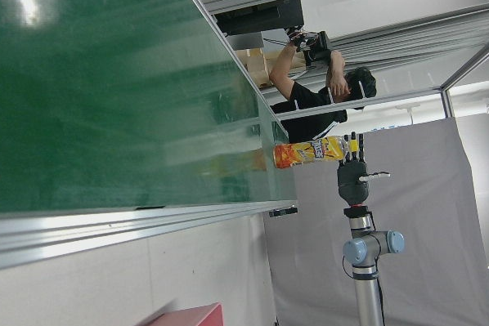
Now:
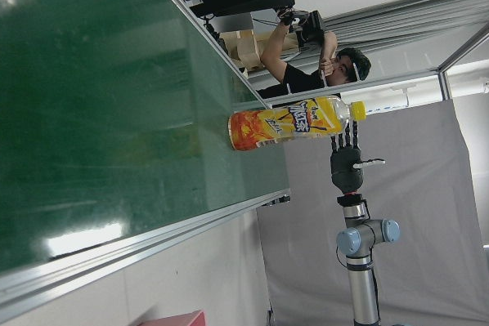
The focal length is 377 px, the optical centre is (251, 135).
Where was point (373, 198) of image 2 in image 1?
[378, 211]
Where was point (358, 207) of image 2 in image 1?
[364, 218]
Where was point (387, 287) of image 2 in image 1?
[392, 300]
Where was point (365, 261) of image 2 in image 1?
[370, 271]
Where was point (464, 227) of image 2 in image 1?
[467, 241]
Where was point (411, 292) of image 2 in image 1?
[416, 305]
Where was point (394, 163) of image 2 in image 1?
[399, 178]
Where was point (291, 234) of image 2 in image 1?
[298, 246]
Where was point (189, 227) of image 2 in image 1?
[219, 212]
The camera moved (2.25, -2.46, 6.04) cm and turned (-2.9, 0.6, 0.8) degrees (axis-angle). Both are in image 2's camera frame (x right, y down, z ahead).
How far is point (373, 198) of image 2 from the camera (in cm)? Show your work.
In image 1: (378, 211)
Lens distortion: small
With the camera's turn undone = (378, 211) rotated by (2.9, -0.6, -0.8) degrees = (373, 189)
Parallax in y = 189 - 198 = -9 px, too small to triangulate
Depth ≈ 159.5 cm
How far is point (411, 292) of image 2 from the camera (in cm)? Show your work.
In image 1: (416, 305)
Lens distortion: small
With the camera's turn undone = (416, 305) rotated by (2.9, -0.6, -0.8) degrees = (410, 280)
Parallax in y = 280 - 292 = -12 px
Pixels from centre = 280 - 135 = 145 px
Depth = (focal length · move down - pixels from centre · move ahead) / parallax = (377 · (-2.46) - 145 · 6.04) / (-12) = (-927.42 - 875.8) / (-12) = -1803.22 / (-12) = 150.3 cm
